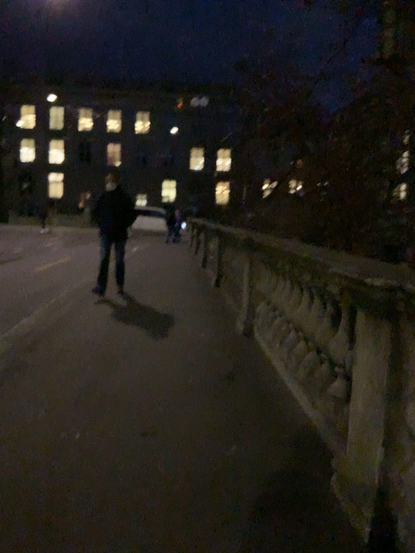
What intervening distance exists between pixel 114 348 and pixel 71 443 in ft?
6.15

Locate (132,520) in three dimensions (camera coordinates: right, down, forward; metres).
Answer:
(-0.32, 1.08, 1.99)

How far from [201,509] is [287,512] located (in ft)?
1.26

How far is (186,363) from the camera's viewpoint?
408 centimetres

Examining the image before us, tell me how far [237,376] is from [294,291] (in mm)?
826

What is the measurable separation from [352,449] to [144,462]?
1086 millimetres

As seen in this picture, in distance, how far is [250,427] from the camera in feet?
9.36

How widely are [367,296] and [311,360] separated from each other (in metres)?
1.36

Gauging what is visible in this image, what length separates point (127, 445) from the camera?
8.69ft

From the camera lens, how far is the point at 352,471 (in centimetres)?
200

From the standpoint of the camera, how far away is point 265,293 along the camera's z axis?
168 inches

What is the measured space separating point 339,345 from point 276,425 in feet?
2.31

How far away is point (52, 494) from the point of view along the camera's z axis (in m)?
2.18

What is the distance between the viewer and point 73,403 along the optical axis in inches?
127

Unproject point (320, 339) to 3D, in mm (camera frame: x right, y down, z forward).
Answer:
(719, 436, 2943)

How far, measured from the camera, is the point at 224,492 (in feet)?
7.23

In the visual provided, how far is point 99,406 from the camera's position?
3.19 meters

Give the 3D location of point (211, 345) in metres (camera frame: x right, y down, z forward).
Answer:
(0.05, 0.75, 4.60)
